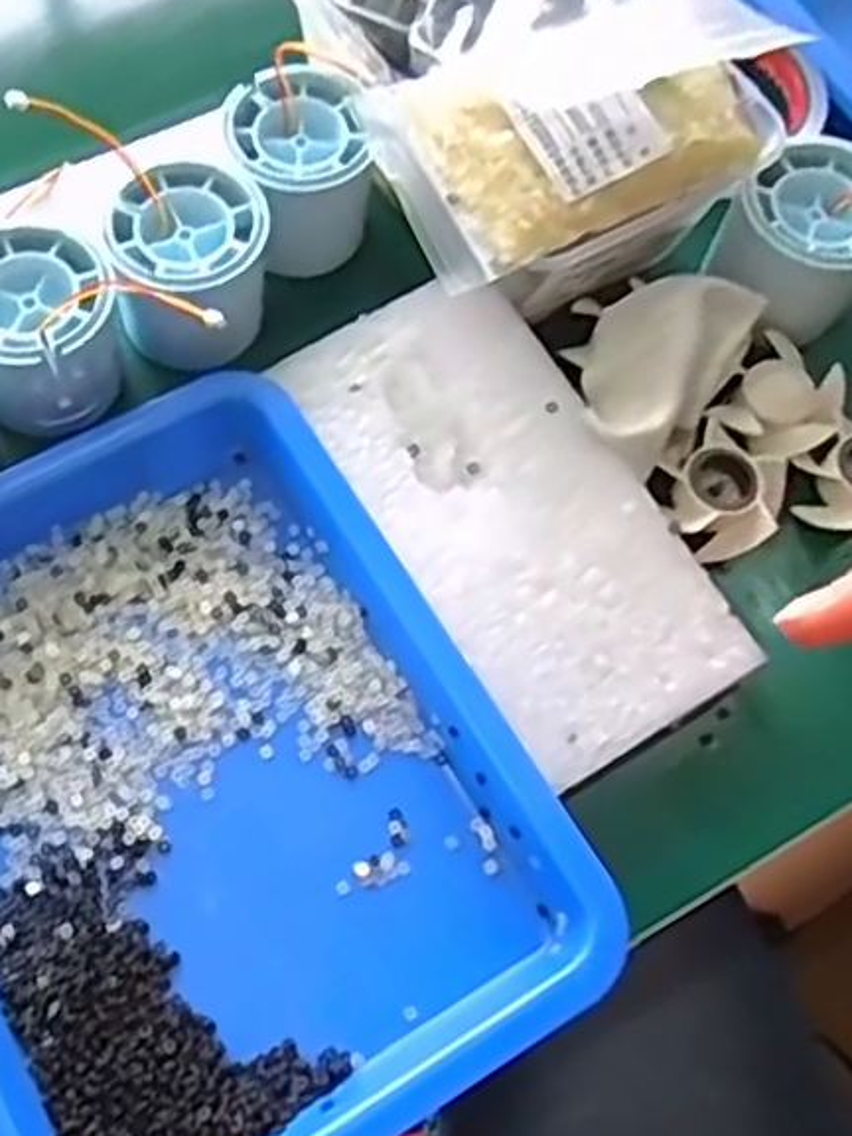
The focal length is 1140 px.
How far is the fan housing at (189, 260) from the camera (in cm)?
39.5
